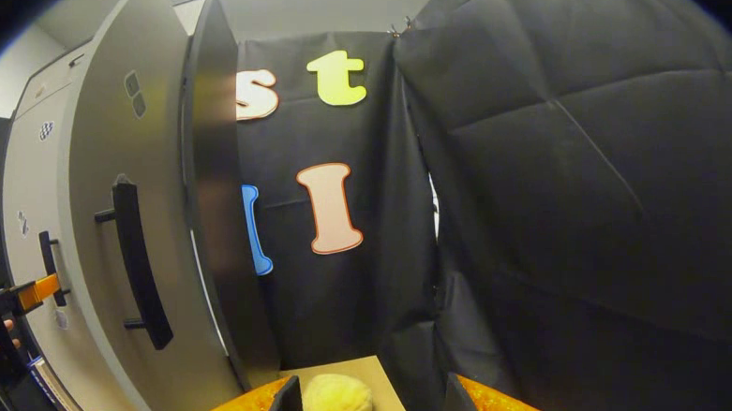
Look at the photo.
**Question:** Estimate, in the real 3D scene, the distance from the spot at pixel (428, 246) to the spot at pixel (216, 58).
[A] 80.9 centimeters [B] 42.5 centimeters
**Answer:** A

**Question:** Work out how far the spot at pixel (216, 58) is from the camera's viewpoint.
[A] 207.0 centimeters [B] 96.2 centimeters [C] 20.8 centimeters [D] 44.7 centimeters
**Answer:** D

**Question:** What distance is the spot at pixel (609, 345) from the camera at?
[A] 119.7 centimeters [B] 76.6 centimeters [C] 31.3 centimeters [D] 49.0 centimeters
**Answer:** C

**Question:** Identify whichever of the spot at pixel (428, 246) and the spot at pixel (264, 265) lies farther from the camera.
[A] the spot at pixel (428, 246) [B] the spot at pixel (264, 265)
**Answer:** A

